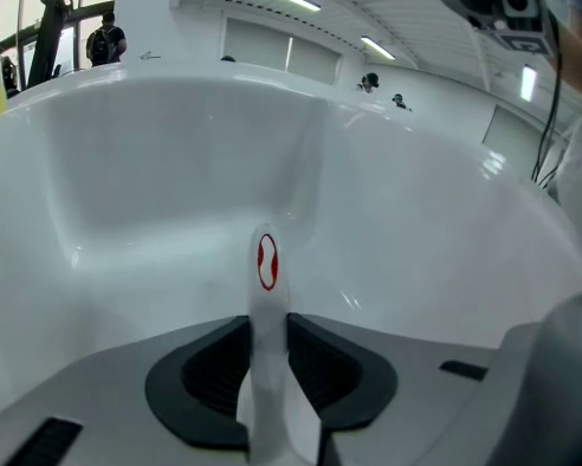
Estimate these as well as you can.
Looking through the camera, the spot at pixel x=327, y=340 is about 2.8 inches away.
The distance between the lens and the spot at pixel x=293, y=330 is 3.7 inches.
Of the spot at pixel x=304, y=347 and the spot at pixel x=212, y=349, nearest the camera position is the spot at pixel x=212, y=349.
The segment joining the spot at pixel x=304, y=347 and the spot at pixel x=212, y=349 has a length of 1.8 inches.
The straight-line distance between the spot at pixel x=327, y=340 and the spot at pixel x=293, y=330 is 1.1 inches.
